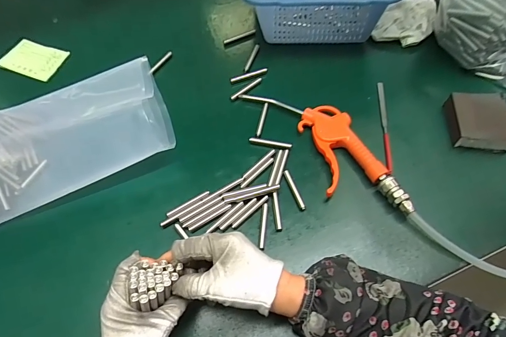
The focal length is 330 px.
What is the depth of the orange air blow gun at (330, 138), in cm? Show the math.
Endpoints: (232, 97), (414, 210)
Physical span ~ 28.2 cm
Span in the image = sqrt((414 - 232)**2 + (210 - 97)**2) = 214 px
Depth = focal length * physical span / span in the image = 330 * 28.2 / 214 = 43.5 cm
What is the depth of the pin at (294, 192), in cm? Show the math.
Endpoints: (284, 170), (304, 210)
Physical span ~ 5.6 cm
Span in the image = sqrt((304 - 284)**2 + (210 - 170)**2) = 45 px
Depth = focal length * physical span / span in the image = 330 * 5.6 / 45 = 41.1 cm
